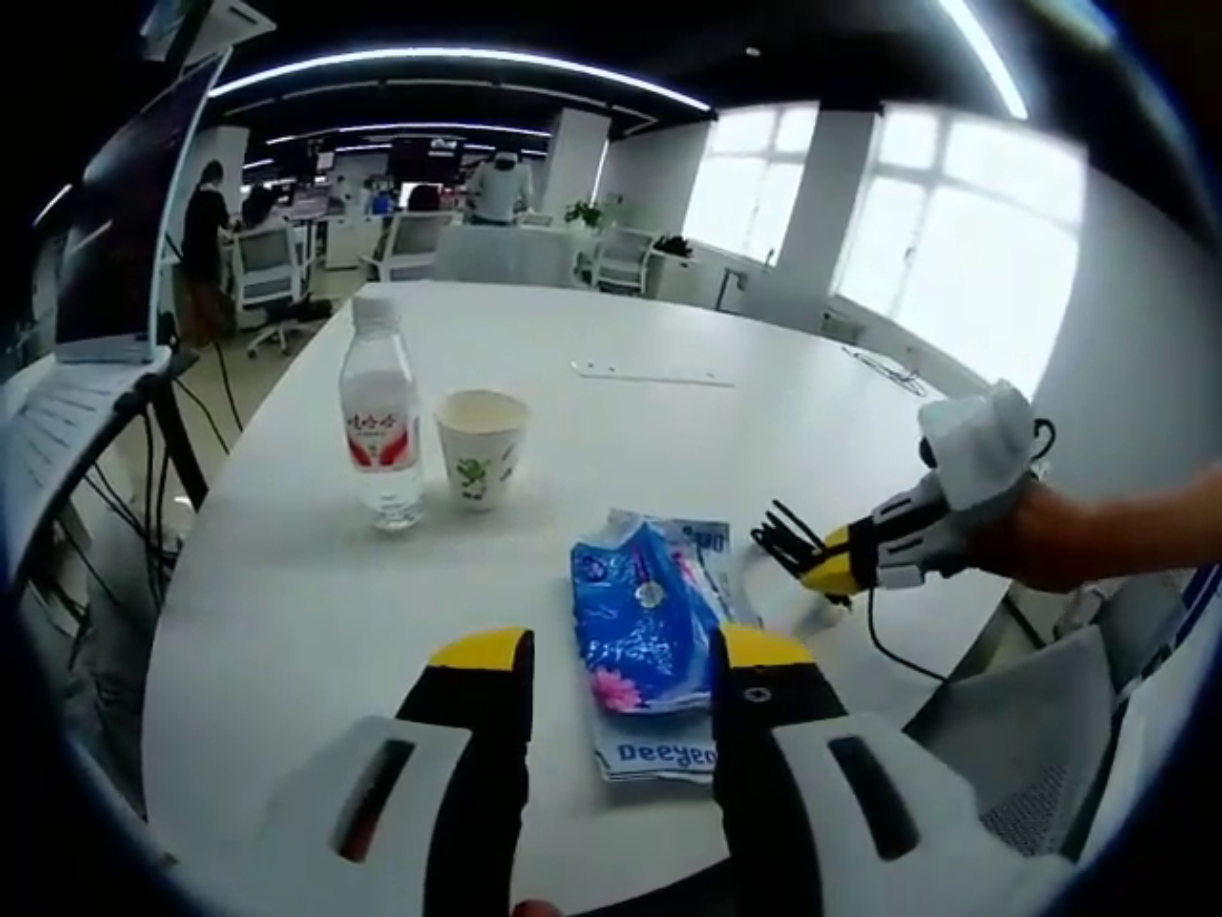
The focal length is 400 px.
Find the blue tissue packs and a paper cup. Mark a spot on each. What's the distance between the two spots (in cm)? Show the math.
Blue tissue packs: at (644, 627), depth ≈ 23.4 cm
Paper cup: at (480, 447), depth ≈ 27.7 cm
Offset across the image ≈ 16.1 cm
Depth offset = 27.7 - 23.4 = 4.3 cm
Distance = sqrt(offset across the image^2 + depth offset^2) = sqrt(16.1^2 + 4.3^2) = 16.7 cm
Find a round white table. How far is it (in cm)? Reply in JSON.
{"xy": [631, 449], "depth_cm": 44.5}
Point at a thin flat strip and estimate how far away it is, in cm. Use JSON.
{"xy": [650, 375], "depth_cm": 64.2}
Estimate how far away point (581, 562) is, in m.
0.26
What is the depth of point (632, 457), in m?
0.43
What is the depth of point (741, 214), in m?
3.48
